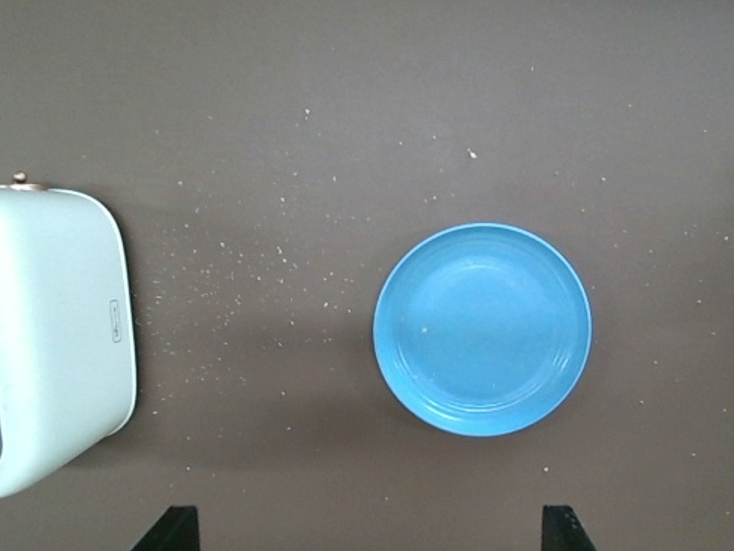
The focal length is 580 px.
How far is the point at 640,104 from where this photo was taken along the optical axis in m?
0.51

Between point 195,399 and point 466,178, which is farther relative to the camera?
point 195,399

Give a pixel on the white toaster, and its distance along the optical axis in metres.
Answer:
(47, 337), 0.427 metres

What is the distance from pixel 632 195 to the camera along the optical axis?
1.712 feet

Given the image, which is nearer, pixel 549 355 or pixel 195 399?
pixel 549 355

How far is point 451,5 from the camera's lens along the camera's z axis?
517 mm

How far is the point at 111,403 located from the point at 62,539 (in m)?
0.20

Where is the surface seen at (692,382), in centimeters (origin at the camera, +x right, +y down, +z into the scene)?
(31.6, 10.4, 53.5)

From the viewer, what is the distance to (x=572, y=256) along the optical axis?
53.2 cm

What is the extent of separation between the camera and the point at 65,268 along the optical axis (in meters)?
0.46

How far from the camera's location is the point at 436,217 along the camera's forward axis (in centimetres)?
53.7

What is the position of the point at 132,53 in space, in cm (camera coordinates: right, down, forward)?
(-20.9, -19.9, 54.1)

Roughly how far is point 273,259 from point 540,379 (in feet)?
0.90

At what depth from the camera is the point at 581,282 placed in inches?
21.01

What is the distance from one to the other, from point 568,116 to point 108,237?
1.392 ft

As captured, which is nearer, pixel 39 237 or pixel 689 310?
pixel 39 237

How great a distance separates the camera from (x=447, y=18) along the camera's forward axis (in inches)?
20.42

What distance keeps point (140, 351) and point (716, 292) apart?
55.3 centimetres
